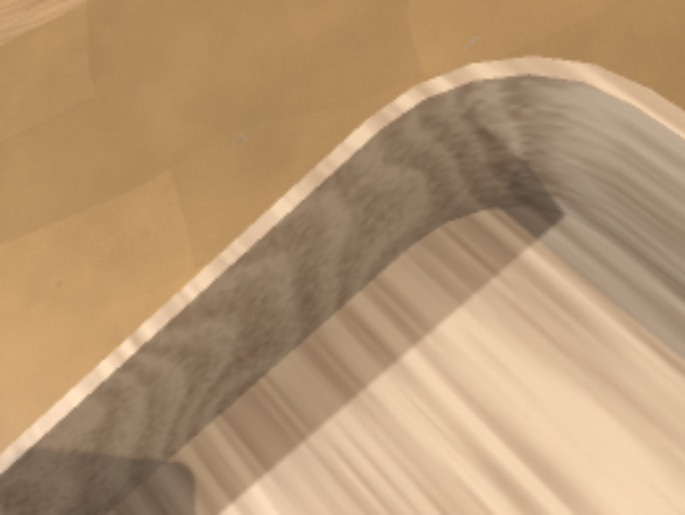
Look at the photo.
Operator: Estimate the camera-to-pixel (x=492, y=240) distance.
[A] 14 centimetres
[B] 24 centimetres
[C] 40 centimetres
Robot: B
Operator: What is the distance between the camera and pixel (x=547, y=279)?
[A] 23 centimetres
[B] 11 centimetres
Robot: A
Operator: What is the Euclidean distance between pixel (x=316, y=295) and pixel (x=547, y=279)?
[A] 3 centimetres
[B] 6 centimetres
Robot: B
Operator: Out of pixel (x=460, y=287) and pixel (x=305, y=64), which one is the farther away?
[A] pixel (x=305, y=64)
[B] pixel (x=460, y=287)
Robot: A
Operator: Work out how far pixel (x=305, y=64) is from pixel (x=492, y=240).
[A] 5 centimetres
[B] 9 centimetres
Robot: B
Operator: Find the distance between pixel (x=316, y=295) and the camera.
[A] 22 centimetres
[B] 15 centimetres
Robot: A
